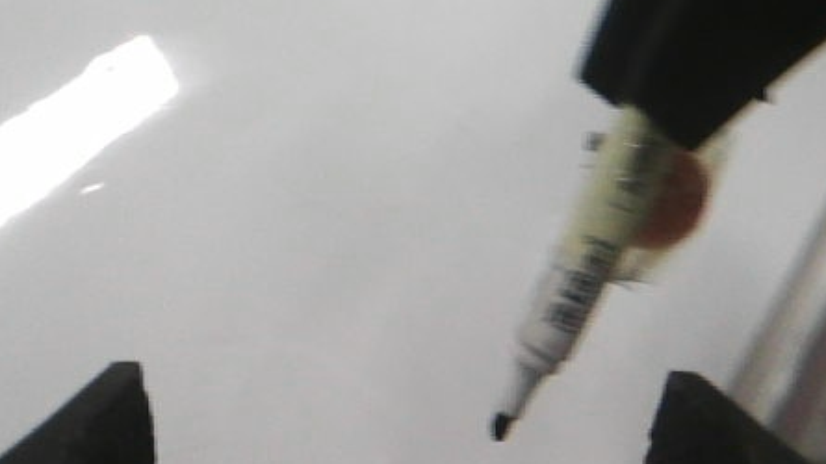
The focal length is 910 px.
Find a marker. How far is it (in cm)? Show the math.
Pixel: (633, 160)
Edge pixels: (550, 266), (603, 290)
Apparent span = sqrt((603 - 550)^2 + (290 - 266)^2) = 58 px
Actual span: about 1.3 cm
Depth = focal length * actual span / apparent span = 910 * 1.3 / 58 = 20.4 cm
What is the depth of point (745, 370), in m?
0.338
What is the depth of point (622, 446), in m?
0.308
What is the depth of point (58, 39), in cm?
33.8
